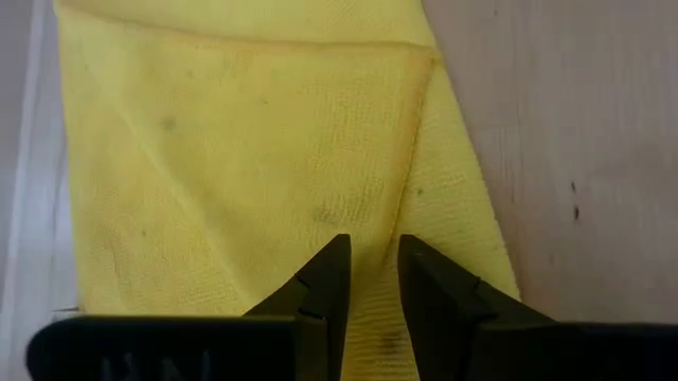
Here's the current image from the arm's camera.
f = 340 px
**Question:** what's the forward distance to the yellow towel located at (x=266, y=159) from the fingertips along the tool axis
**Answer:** Around 3.3 cm.

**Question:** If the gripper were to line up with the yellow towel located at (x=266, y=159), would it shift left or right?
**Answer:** Left.

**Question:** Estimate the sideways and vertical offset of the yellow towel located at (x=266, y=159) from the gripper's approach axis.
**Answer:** Left 3.9 cm, up 2.2 cm.

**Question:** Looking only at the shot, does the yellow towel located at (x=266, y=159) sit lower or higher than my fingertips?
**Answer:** Higher.

